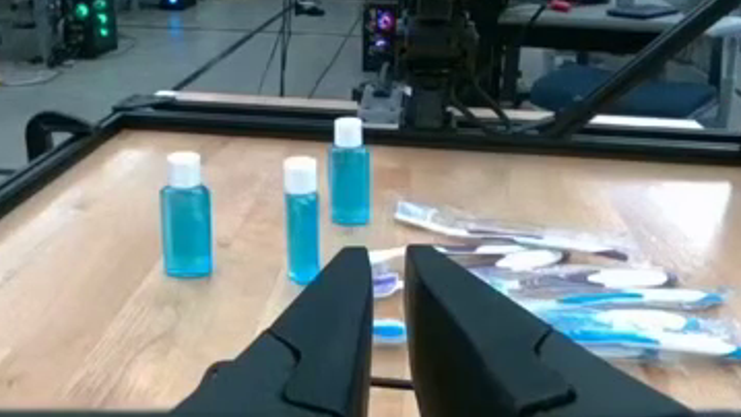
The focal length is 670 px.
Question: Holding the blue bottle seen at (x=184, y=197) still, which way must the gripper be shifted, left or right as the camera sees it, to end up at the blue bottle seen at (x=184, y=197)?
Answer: left

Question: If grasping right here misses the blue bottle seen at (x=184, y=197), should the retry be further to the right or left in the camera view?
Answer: left

